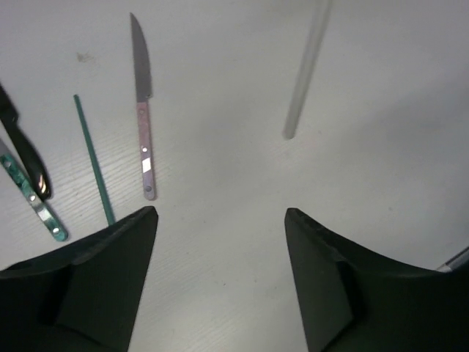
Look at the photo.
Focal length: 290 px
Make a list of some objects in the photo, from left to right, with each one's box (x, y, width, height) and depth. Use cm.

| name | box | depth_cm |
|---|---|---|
| knife with green handle | [0, 139, 68, 102] | 30.3 |
| black knife handle | [3, 120, 48, 80] | 31.0 |
| green stick | [73, 95, 42, 130] | 31.9 |
| metallic object | [130, 13, 26, 187] | 34.3 |
| metallic object | [283, 0, 50, 139] | 36.4 |

